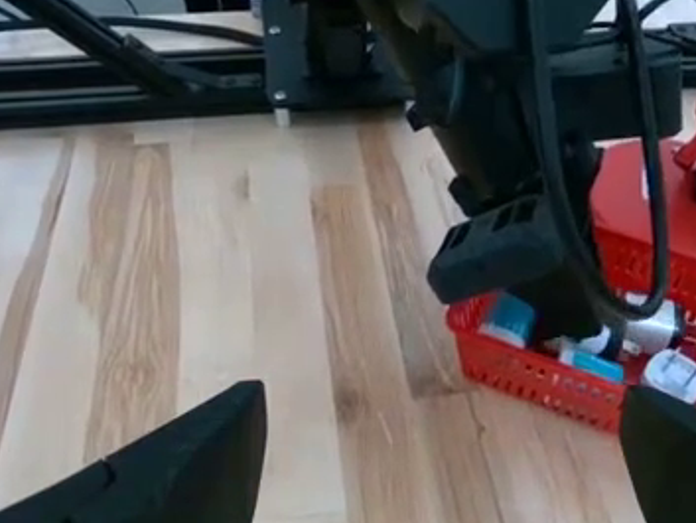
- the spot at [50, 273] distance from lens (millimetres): 426
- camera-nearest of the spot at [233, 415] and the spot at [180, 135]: spot at [233, 415]
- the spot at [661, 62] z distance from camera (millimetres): 258
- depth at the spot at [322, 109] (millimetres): 530
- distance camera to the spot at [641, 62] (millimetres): 256
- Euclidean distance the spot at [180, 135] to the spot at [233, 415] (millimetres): 470
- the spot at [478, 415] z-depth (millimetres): 350
